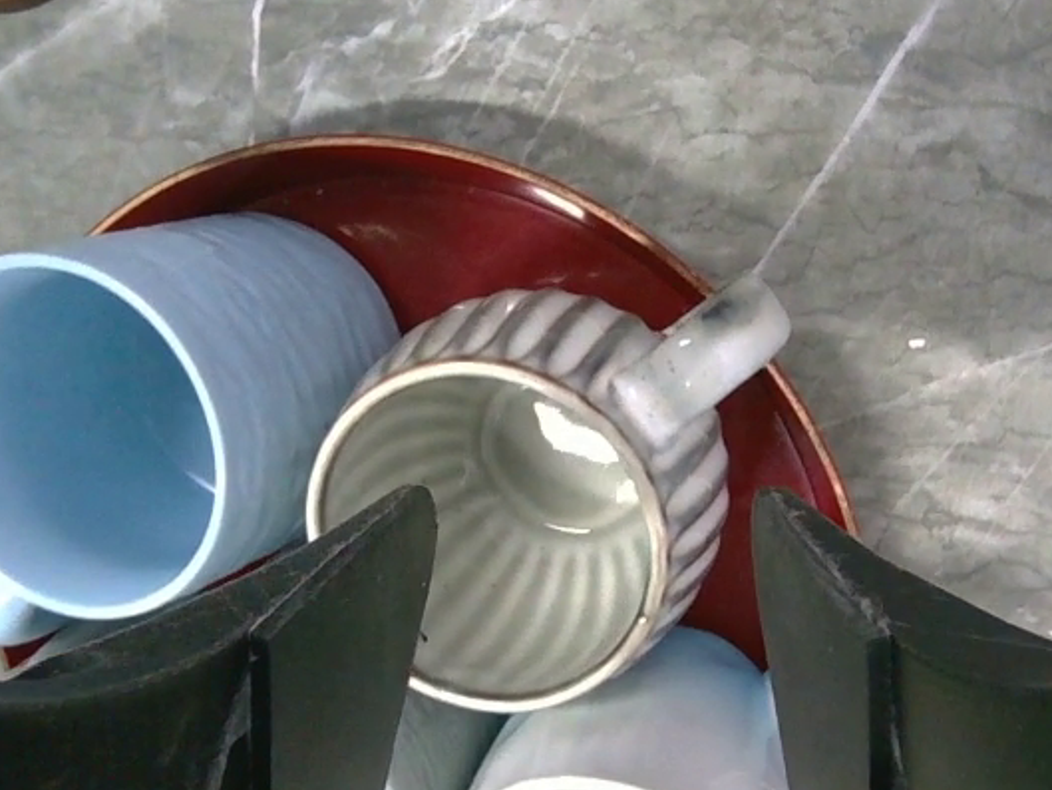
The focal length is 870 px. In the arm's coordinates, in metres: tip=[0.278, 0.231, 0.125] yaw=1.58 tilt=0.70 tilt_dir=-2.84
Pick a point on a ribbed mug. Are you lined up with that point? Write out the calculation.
Ribbed mug: pixel (533, 498)
Spot straight below the gripper: (633, 454)
Offset right in the picture ≈ -0.049 m
Offset up in the picture ≈ -0.037 m
Picture right, in the arm's axes = (cos(yaw), sin(yaw)) = (cos(1.58), sin(1.58)) = (-0.009, 1.000)
Picture up, in the arm's axes = (-sin(yaw), cos(yaw)) = (-1.000, -0.009)
Move = offset right × picture right + offset up × picture up = -0.049 × (-0.009, 1.000) + (-0.037) × (-1.000, -0.009) = (0.037, -0.049) m
Goal = tip + move = (0.278, 0.231) + (0.037, -0.049) = (0.315, 0.182) m
Length of the move = √(0.037² + (-0.049)²) = 0.061 m
Lined up (within 0.02 m)? 0.061 ≥ 0.02, so no
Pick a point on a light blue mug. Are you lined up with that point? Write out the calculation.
Light blue mug: pixel (104, 418)
Spot straight below the gripper: (633, 454)
Offset right in the picture ≈ -0.162 m
Offset up in the picture ≈ -0.008 m (as if seen from straight overhead; perspective puts the point's pixel above the landing spot)
Picture right, in the arm's axes = (cos(yaw), sin(yaw)) = (cos(1.58), sin(1.58)) = (-0.009, 1.000)
Picture up, in the arm's axes = (-sin(yaw), cos(yaw)) = (-1.000, -0.009)
Move = offset right × picture right + offset up × picture up = -0.162 × (-0.009, 1.000) + (-0.008) × (-1.000, -0.009) = (0.009, -0.162) m
Goal = tip + move = (0.278, 0.231) + (0.009, -0.162) = (0.287, 0.069) m
Length of the move = √(0.009² + (-0.162)²) = 0.162 m
Lined up (within 0.02 m)? 0.162 ≥ 0.02, so no
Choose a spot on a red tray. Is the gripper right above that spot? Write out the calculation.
Red tray: pixel (462, 217)
Spot straight below the gripper: (633, 454)
Offset right in the picture ≈ -0.072 m
Offset up in the picture ≈ 0.048 m
Picture right, in the arm's axes = (cos(yaw), sin(yaw)) = (cos(1.58), sin(1.58)) = (-0.009, 1.000)
Picture up, in the arm's axes = (-sin(yaw), cos(yaw)) = (-1.000, -0.009)
Move = offset right × picture right + offset up × picture up = -0.072 × (-0.009, 1.000) + 0.048 × (-1.000, -0.009) = (-0.047, -0.072) m
Goal = tip + move = (0.278, 0.231) + (-0.047, -0.072) = (0.231, 0.159) m
Length of the move = √((-0.047)² + (-0.072)²) = 0.086 m
Lined up (within 0.02 m)? 0.086 ≥ 0.02, so no
